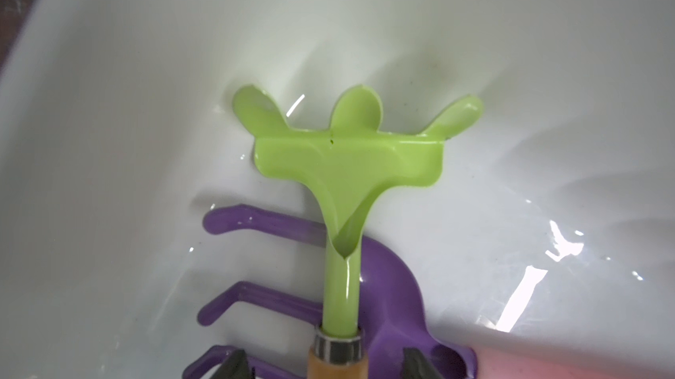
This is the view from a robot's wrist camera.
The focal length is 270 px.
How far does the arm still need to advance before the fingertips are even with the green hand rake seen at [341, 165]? Along the tool axis, the green hand rake seen at [341, 165] sits beyond the tool tip by 2.6 centimetres.
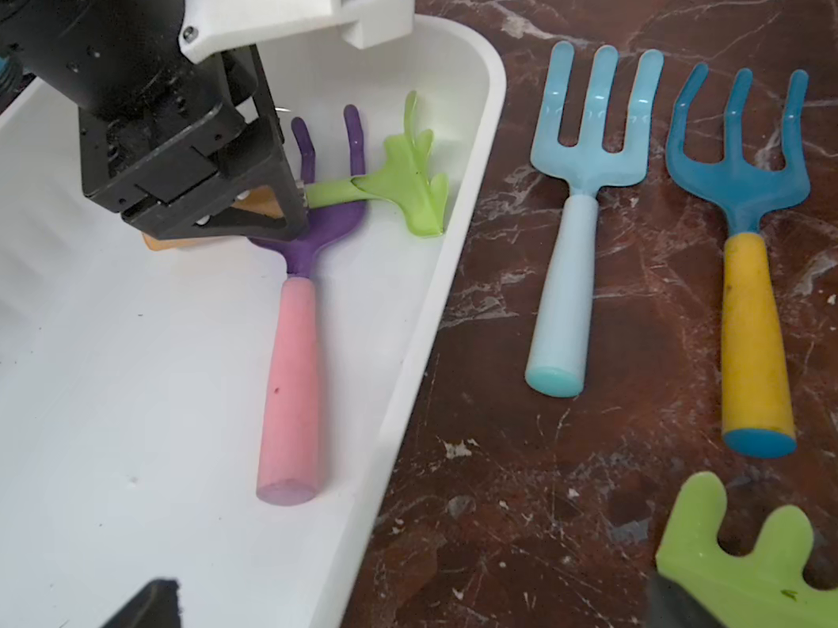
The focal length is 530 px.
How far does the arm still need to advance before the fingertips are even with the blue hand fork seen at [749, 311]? Along the tool axis, the blue hand fork seen at [749, 311] sits beyond the tool tip by 15.1 centimetres.
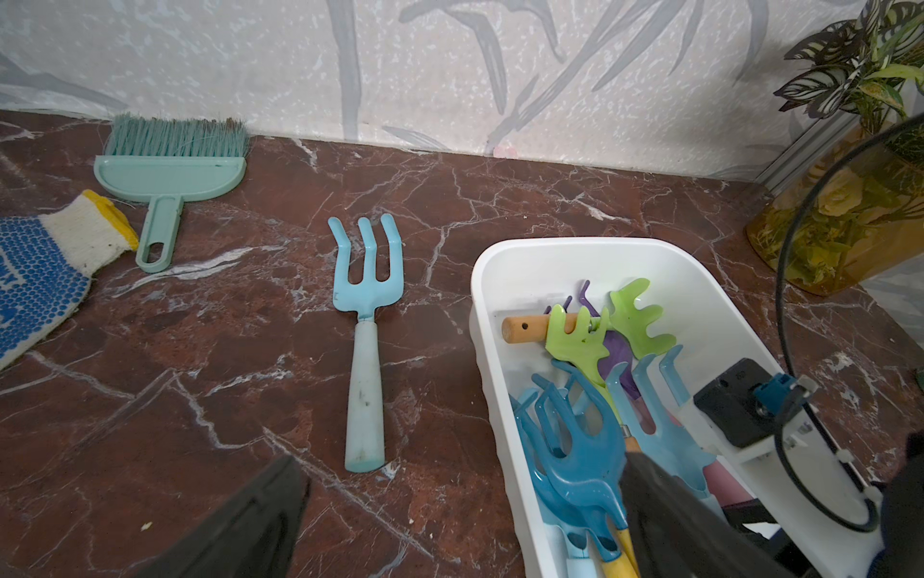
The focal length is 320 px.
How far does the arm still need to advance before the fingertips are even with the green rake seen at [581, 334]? Along the tool axis, the green rake seen at [581, 334] sits beyond the tool tip by 18.7 centimetres.
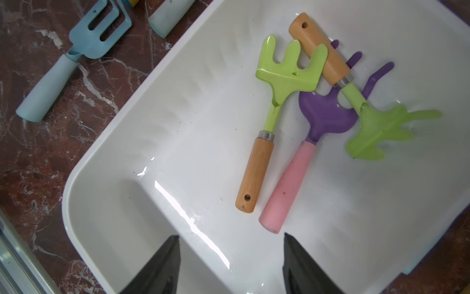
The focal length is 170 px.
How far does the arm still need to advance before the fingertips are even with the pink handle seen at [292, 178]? Along the tool axis, the pink handle seen at [292, 178] sits beyond the tool tip by 8.6 centimetres.
